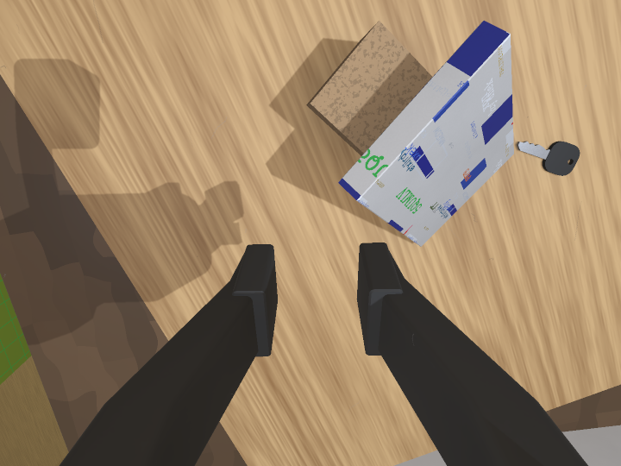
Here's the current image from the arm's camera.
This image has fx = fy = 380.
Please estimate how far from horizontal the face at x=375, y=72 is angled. about 0 deg
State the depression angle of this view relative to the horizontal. about 72 deg
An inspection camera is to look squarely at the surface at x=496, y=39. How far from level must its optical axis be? about 48 deg
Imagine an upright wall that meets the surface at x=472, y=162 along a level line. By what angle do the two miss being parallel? about 42 deg
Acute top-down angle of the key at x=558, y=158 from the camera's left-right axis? about 18 deg
